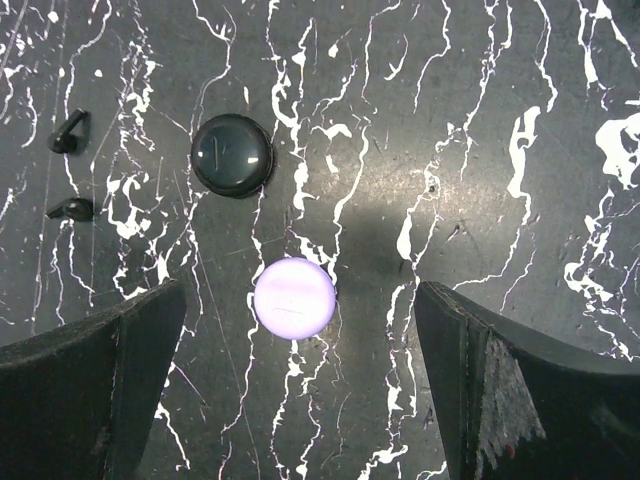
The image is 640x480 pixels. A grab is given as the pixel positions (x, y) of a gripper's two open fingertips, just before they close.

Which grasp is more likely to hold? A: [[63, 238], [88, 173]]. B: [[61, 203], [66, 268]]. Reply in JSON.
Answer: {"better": "A", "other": "slips"}

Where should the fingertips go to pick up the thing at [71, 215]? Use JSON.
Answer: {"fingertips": [[58, 211], [104, 207]]}

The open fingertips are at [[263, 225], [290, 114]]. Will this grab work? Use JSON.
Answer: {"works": false, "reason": "slips"}

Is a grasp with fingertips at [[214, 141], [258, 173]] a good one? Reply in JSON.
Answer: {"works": false, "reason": "too_narrow"}

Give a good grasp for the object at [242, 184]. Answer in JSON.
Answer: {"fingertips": [[216, 210], [256, 103]]}

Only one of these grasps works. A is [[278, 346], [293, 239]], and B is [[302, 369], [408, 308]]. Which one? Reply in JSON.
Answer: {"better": "A", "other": "misses"}

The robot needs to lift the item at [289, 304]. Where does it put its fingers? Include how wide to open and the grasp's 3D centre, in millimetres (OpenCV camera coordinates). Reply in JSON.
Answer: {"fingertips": [[255, 256], [338, 334]], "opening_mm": 71, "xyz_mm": [-15, 32, 245]}

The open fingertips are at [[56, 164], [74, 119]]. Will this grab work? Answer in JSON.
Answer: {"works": false, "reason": "finger_hits_object"}

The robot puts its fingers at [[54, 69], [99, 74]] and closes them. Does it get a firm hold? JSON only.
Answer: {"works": false, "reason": "misses"}

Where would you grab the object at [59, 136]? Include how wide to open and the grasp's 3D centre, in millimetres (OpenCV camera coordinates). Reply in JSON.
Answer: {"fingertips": [[48, 118], [90, 142]], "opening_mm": 35, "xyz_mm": [-167, -75, 259]}

